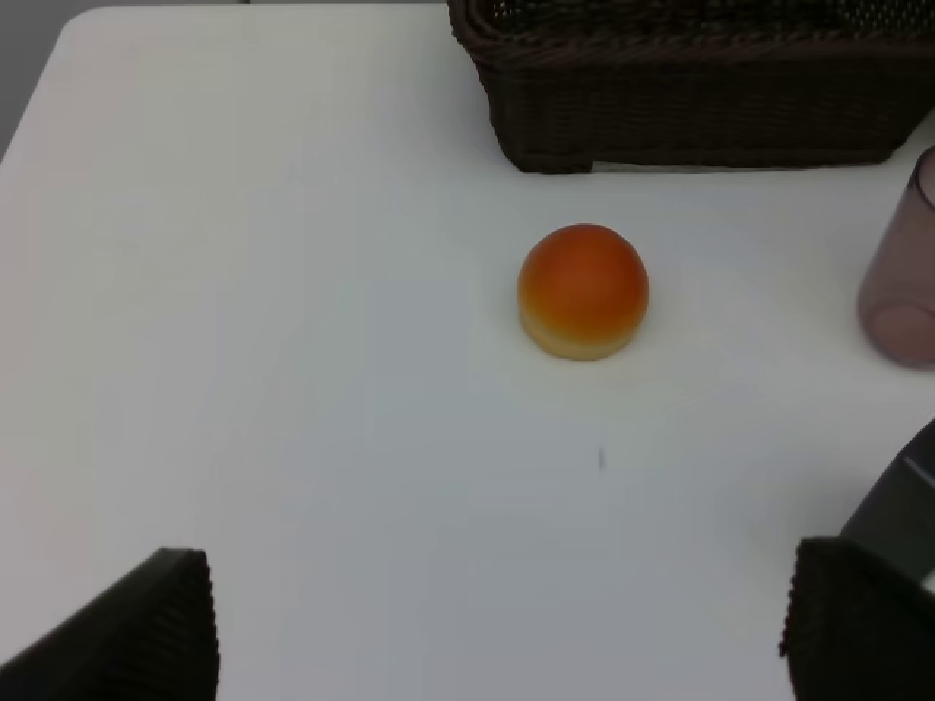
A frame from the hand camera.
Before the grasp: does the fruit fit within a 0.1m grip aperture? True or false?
True.
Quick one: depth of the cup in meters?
Roughly 0.412m from the viewpoint.
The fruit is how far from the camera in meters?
Estimated at 0.423m.
